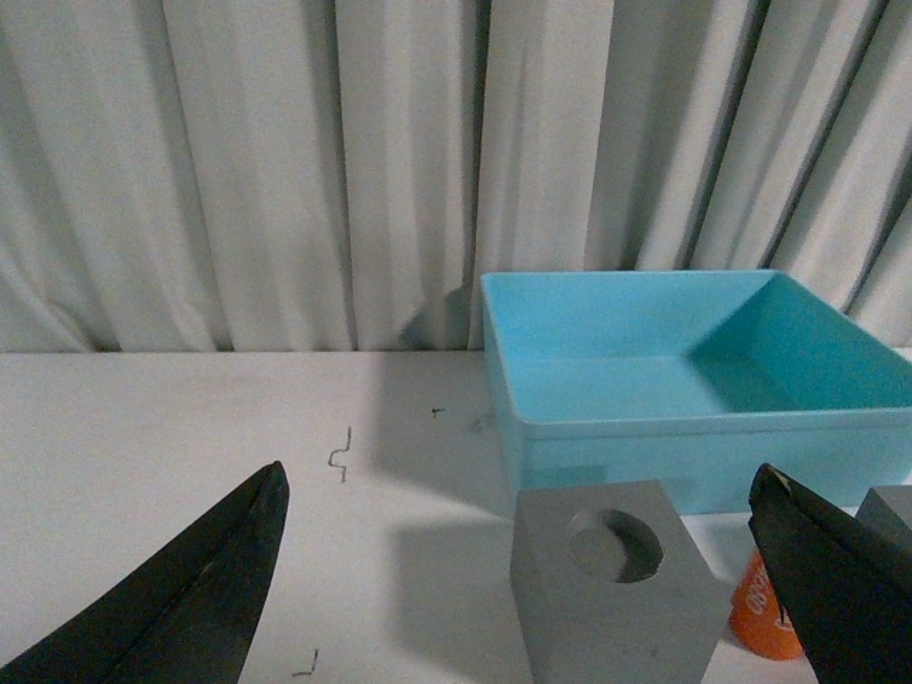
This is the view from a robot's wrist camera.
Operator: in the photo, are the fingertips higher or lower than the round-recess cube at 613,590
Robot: higher
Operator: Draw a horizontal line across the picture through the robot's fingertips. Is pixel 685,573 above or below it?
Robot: below
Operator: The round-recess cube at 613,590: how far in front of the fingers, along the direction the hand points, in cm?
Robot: 10.8 cm
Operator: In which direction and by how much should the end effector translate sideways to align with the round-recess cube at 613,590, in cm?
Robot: 7.1 cm to the right
